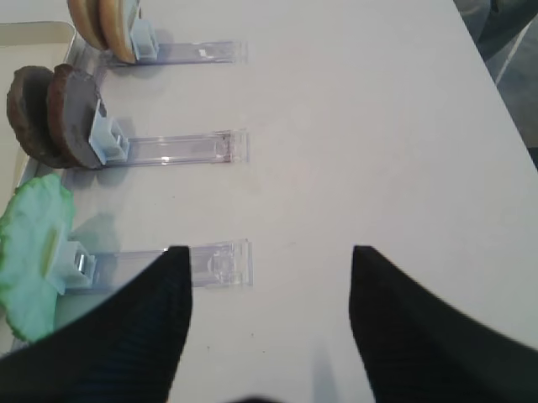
Right or left: which way to slide the gripper toward the meat patties seen at (53, 117)? Answer in a sentence.
To bring the tool in line with the meat patties seen at (53, 117), nudge it left.

How far must the end effector move forward until its tips are level with the meat patties seen at (53, 117)? Answer in a sentence.
To be level with the meat patties seen at (53, 117), the gripper must still advance 21.7 cm.

